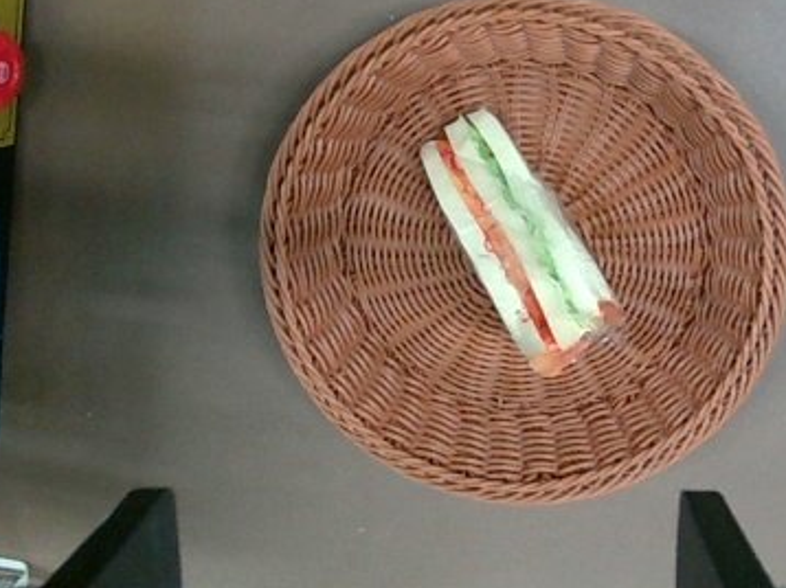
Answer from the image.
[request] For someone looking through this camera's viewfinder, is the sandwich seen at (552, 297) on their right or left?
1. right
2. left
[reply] 1. right
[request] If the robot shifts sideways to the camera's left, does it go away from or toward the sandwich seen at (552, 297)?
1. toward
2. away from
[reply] 2. away from
